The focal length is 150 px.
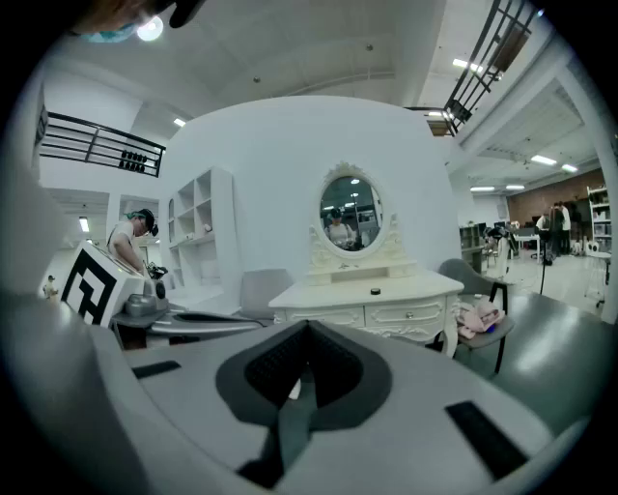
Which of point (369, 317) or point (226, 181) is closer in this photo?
point (369, 317)

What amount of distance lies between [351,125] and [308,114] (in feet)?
1.376

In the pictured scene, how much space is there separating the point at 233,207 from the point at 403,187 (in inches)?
58.28

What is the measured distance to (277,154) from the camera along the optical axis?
114.3cm

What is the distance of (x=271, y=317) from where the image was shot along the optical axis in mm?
1068

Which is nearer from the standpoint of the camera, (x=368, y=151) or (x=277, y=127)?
(x=368, y=151)

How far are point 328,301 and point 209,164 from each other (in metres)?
1.908

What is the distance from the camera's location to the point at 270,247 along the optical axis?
120.9 centimetres

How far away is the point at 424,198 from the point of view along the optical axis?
33.81 inches

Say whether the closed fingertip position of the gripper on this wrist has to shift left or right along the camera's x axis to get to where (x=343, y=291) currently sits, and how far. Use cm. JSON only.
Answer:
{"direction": "right", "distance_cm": 17.6}

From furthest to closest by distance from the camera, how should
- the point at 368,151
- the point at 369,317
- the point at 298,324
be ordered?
the point at 368,151 → the point at 369,317 → the point at 298,324

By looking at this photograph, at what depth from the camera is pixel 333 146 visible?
1.004m

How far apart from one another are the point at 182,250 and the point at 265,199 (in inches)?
44.17

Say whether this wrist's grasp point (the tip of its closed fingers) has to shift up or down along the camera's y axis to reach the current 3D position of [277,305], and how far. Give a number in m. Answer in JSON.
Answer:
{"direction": "down", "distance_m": 0.247}

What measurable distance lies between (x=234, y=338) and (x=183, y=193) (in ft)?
6.509

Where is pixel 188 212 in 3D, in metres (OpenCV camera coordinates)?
(-1.247, -0.364, 1.194)

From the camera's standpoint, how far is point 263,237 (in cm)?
122.6

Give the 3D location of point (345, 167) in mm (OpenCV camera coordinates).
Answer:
(236, -574, 950)

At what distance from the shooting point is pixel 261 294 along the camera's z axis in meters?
1.146

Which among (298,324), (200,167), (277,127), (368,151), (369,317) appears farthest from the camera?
(200,167)

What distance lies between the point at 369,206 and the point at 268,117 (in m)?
1.328

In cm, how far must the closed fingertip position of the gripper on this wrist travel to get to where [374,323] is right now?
65.6

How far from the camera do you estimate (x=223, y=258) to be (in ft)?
3.721

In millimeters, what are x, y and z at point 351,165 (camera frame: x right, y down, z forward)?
(282, -584, 933)

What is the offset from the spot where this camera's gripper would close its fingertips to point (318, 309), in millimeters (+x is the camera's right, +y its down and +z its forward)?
(36, 240, 553)

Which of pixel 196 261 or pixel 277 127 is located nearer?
pixel 277 127

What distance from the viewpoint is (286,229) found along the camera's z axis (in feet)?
3.824
